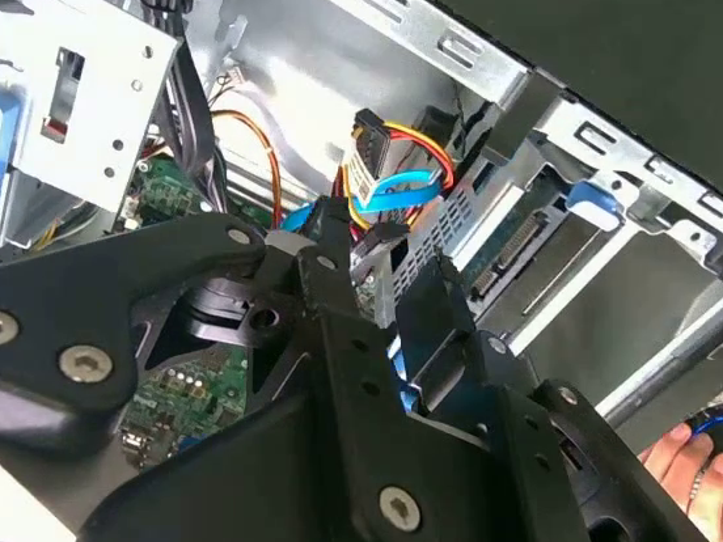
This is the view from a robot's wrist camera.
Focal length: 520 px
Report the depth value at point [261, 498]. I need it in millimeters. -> Roughly 62 millimeters.
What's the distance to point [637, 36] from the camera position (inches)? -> About 5.2 inches from the camera.
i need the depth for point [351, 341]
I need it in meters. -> The camera is 0.089 meters from point [351, 341].
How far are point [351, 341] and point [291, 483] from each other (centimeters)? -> Roughly 2.9 centimeters.
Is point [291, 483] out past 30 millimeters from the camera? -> Yes.
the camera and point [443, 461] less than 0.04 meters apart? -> No.
